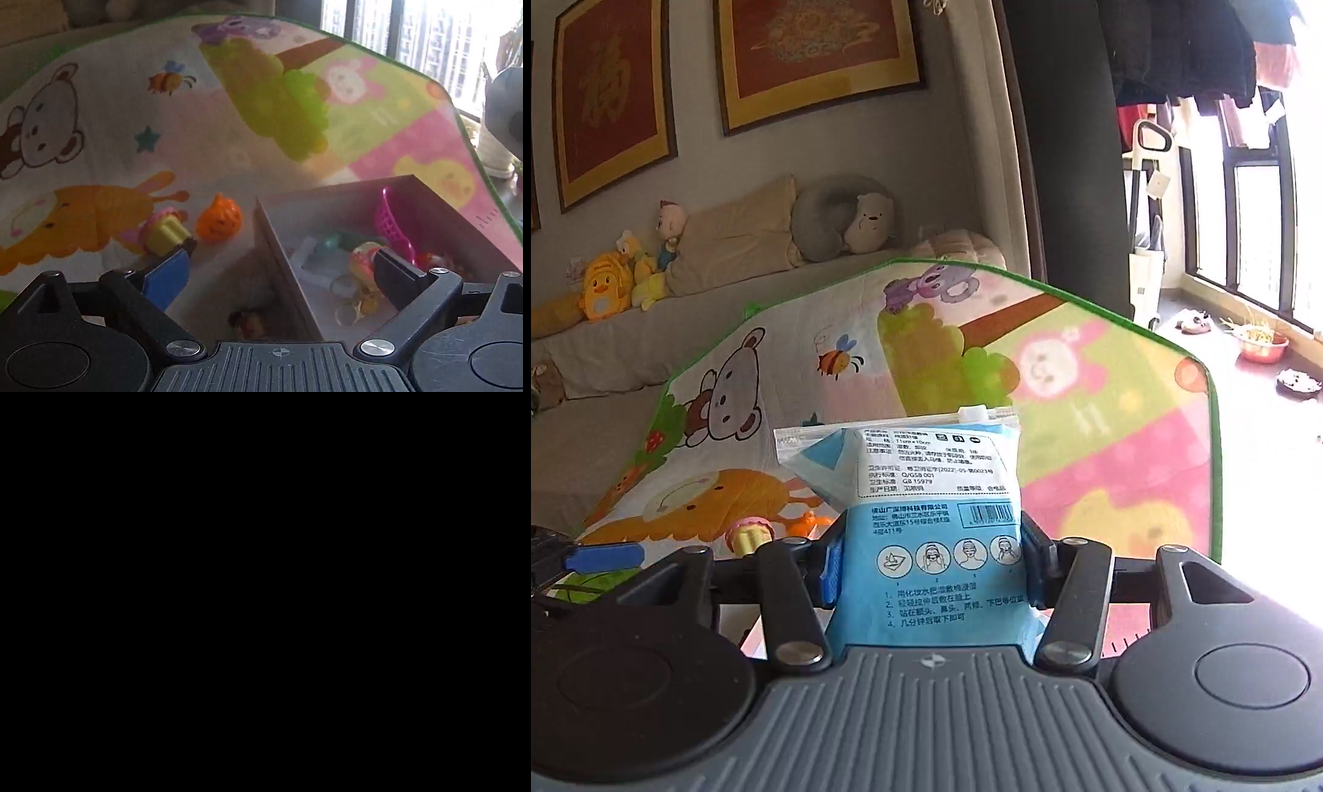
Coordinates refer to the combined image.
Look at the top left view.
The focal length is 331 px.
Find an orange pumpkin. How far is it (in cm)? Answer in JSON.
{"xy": [218, 218], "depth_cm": 34.8}
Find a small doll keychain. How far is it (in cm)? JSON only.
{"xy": [247, 317], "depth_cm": 24.5}
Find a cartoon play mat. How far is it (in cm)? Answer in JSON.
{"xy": [101, 128], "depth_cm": 51.4}
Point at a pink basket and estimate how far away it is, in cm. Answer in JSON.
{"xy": [393, 225], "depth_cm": 32.6}
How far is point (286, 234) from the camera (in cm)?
35.1
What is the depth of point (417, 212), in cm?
37.5
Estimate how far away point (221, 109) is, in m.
0.512
